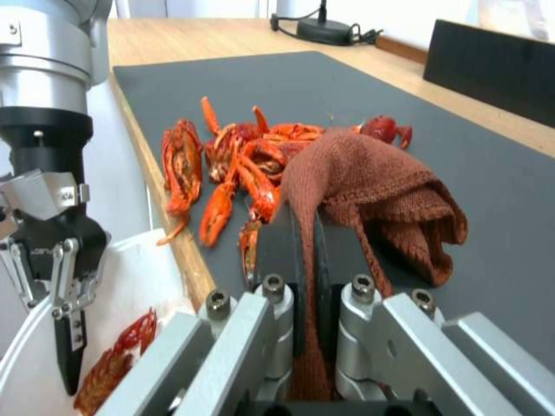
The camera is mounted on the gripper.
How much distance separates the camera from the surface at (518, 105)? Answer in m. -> approx. 0.438 m
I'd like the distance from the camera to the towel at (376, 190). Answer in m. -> approx. 0.140 m
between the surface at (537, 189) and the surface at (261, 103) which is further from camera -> the surface at (261, 103)
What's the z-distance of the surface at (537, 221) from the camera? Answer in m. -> approx. 0.237 m
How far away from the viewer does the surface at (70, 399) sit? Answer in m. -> approx. 0.250 m
